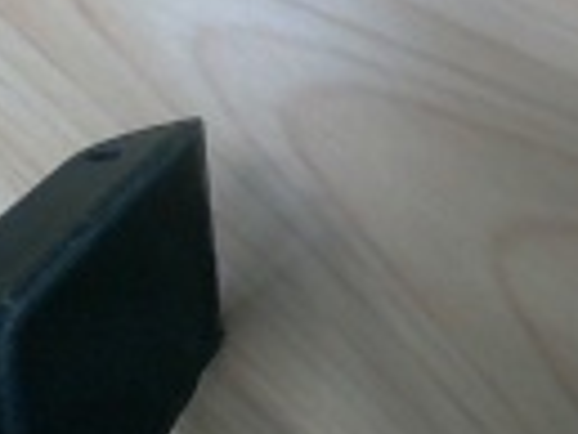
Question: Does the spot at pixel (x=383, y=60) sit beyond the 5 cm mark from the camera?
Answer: yes

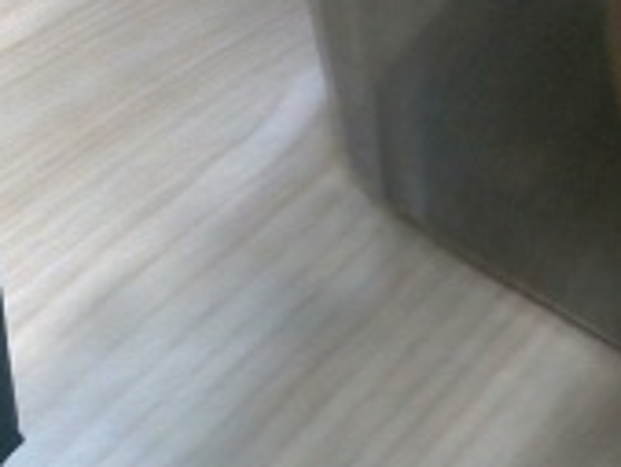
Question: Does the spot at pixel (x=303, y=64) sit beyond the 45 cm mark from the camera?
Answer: no

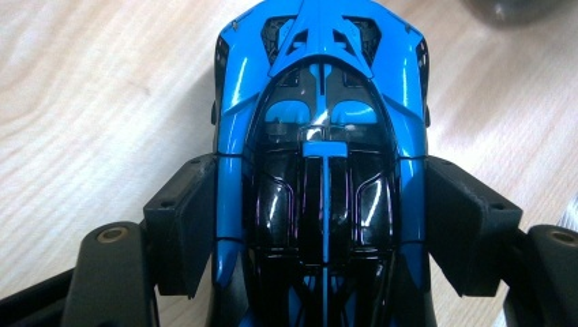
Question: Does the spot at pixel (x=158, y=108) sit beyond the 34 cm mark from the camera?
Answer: no

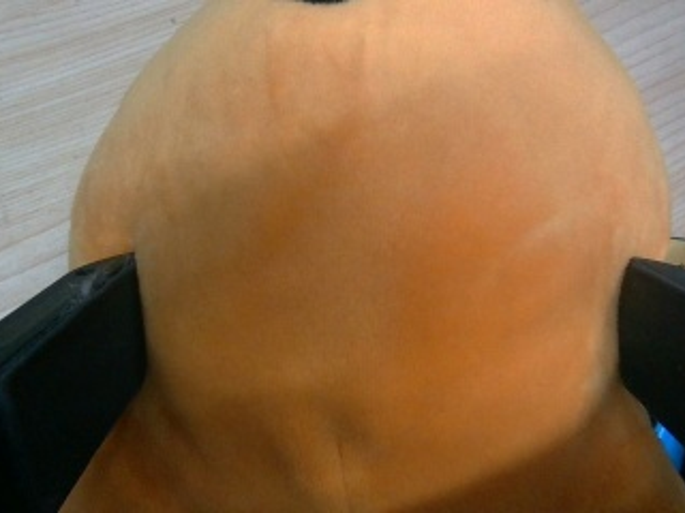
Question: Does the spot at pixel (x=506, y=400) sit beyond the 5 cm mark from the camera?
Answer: yes

